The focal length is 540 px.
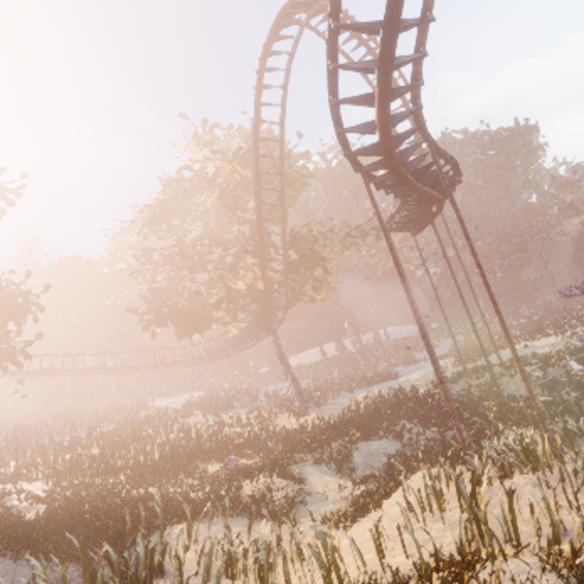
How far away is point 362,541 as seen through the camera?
43.3ft

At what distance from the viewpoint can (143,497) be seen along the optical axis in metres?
20.6

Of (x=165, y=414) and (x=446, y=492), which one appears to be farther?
(x=165, y=414)

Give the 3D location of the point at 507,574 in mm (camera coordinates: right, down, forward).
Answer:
(3258, 4255, 8593)

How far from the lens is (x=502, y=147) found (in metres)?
78.6

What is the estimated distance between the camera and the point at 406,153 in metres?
14.9

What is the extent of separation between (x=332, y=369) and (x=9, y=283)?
149ft

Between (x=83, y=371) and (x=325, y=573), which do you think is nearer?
(x=325, y=573)

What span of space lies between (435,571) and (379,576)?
168 centimetres

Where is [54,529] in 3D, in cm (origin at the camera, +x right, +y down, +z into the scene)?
(-728, 718, 1684)

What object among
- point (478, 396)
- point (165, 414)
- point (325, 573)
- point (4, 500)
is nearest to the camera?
point (325, 573)

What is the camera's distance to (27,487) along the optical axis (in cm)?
2591

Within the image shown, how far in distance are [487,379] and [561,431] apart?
1398 centimetres

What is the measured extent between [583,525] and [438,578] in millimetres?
2938

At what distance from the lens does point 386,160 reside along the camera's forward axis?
14226mm

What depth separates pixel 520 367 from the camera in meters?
14.5

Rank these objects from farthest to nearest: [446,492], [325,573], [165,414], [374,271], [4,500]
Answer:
[374,271] → [165,414] → [4,500] → [446,492] → [325,573]

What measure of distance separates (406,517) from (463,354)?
3409 cm

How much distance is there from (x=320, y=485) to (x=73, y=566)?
9003mm

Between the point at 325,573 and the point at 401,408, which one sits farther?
the point at 401,408

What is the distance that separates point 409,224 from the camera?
76.3ft

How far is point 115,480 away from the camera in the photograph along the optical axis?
76.7 feet

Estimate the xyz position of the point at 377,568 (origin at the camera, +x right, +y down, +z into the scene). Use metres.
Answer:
(1.62, 5.24, 10.76)
